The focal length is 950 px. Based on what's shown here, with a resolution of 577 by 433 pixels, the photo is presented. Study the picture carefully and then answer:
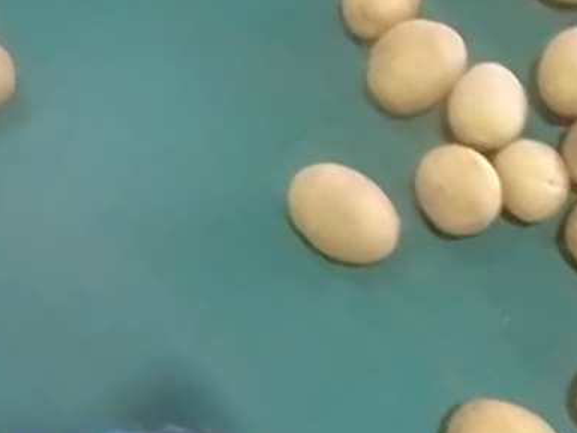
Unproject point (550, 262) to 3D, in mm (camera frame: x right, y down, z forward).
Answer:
(150, 27, 555)

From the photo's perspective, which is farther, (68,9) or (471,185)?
(68,9)

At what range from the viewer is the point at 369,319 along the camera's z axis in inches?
21.97

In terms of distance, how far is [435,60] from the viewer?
55.9 cm

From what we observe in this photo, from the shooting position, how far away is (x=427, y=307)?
553 millimetres

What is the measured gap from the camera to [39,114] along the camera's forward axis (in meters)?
0.618

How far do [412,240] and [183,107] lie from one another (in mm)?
175

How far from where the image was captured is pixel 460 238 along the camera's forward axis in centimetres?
55.4

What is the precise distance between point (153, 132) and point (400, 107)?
16.0cm

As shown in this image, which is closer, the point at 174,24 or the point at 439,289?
the point at 439,289

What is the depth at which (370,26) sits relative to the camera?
22.95 inches

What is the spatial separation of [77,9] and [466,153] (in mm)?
289

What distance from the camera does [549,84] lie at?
56.0cm

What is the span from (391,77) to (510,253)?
12.4cm

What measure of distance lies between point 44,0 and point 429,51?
0.893 feet

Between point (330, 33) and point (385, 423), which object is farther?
point (330, 33)

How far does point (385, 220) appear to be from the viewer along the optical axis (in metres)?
0.532

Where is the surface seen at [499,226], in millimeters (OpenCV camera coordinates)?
(123, 6, 561)

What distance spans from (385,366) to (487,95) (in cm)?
16.7

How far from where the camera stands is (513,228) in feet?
1.842

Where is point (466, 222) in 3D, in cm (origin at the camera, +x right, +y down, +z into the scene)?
(9.8, 0.3, 53.2)
